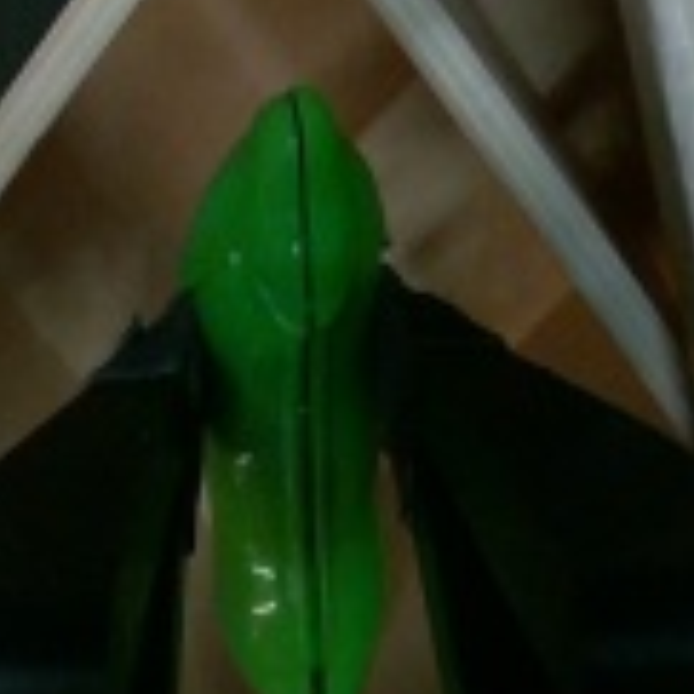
Operator: What is the distance between the camera and the open box at <2, 301>?
[a] 12.9 cm [b] 19.5 cm [c] 29.3 cm
Robot: [b]
Operator: Tell me the distance from the viewpoint to point <542, 467>.
[a] 20.1 cm [b] 44.0 cm [c] 9.2 cm [d] 96.2 cm
Robot: [c]
Operator: What distance is point <20, 249> from the camera at?
[a] 3.6 cm [b] 6.4 cm [c] 11.1 cm [d] 19.4 cm
Robot: [d]
